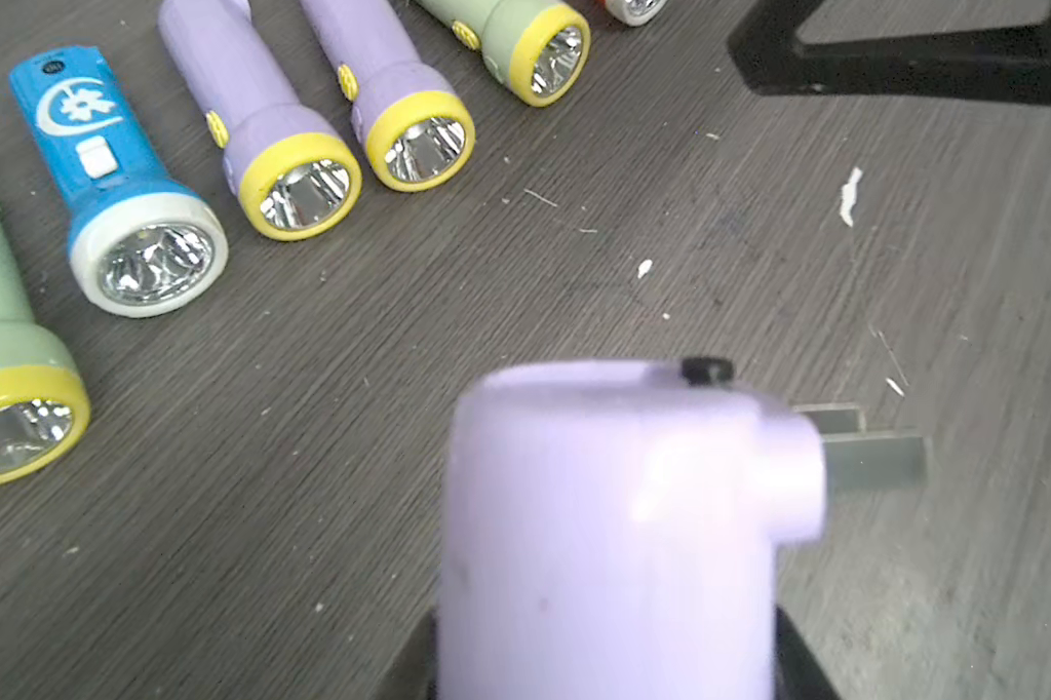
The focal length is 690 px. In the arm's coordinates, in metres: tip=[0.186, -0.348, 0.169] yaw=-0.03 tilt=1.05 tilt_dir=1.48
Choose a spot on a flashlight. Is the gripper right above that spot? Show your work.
Flashlight: at (610, 607)
Where the gripper would land: (592, 647)
Offset right in the image ≈ -0.002 m
Offset up in the image ≈ 0.000 m
Image right, in the arm's axes = (cos(yaw), sin(yaw)) = (cos(-0.03), sin(-0.03)) = (1.000, -0.030)
Image up, in the arm's axes = (-sin(yaw), cos(yaw)) = (0.030, 1.000)
Move = offset right · image right + offset up · image up = -0.002 · (1.000, -0.030) + 0.000 · (0.030, 1.000) = (-0.002, 0.000) m
New position = tip + move = (0.186, -0.348) + (-0.002, 0.000) = (0.184, -0.348) m
Distance to move = √((-0.002)² + 0.000²) = 0.002 m
Lined up (within 0.02 m)? 0.002 < 0.02, so yes
